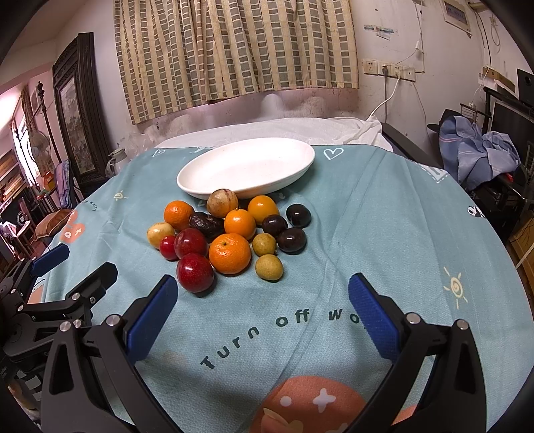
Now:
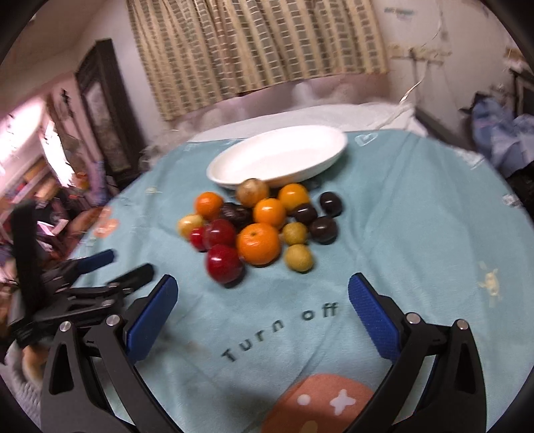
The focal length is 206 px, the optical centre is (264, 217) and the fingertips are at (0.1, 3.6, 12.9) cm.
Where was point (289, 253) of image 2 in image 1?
[260, 262]
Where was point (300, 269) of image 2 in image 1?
[271, 278]
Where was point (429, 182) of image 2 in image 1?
[394, 196]
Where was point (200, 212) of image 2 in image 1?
[170, 220]
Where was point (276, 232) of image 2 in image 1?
[247, 242]
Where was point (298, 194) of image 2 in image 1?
[267, 205]
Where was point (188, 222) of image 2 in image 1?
[157, 231]
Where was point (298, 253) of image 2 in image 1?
[269, 262]
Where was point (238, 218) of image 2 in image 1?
[208, 228]
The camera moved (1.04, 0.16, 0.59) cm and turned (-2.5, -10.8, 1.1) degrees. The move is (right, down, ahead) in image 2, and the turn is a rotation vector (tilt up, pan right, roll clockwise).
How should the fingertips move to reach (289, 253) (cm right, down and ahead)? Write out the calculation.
Match in image 1: (260, 262)
Lens distortion: small
Corrected for the turn = (260, 262) rotated by (2.5, 10.8, -1.1) degrees = (300, 253)
Parallax in x = 300 - 289 = 11 px
Pixels from centre = 300 - 264 = 36 px
Depth = (focal length * move right - pixels from centre * move ahead) / parallax = (206 * 1.04 - 36 * 0.59) / 11 = (214.24 - 21.24) / 11 = 193 / 11 = 17.5 cm
Right of the camera = (x - centre x) * depth / focal length = (289 - 264) * 17.5 / 206 = 2.1 cm
Down from the camera = (y - centre y) * depth / focal length = (253 - 217) * 17.5 / 206 = 3.1 cm
Offset = (right, down, depth) - fingertips = (2.1, 3.1, 17.5) - (0.1, 3.6, 12.9) = (2.0, -0.5, 4.6) cm
If I closed now, would that point be between the fingertips? no
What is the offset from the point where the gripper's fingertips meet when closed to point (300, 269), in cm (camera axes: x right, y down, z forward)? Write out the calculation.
Match in image 1: (271, 278)
Lens distortion: small
Corrected for the turn = (271, 278) rotated by (2.5, 10.8, -1.1) degrees = (311, 269)
Parallax in x = 311 - 300 = 11 px
Pixels from centre = 311 - 264 = 47 px
Depth = (focal length * move right - pixels from centre * move ahead) / parallax = (206 * 1.04 - 47 * 0.59) / 11 = (214.24 - 27.73) / 11 = 186.51 / 11 = 17.0 cm
Right of the camera = (x - centre x) * depth / focal length = (300 - 264) * 17.0 / 206 = 3.0 cm
Down from the camera = (y - centre y) * depth / focal length = (269 - 217) * 17.0 / 206 = 4.3 cm
Offset = (right, down, depth) - fingertips = (3.0, 4.3, 17.0) - (0.1, 3.6, 12.9) = (2.9, 0.7, 4.1) cm
If I closed now, would that point be between the fingertips? no
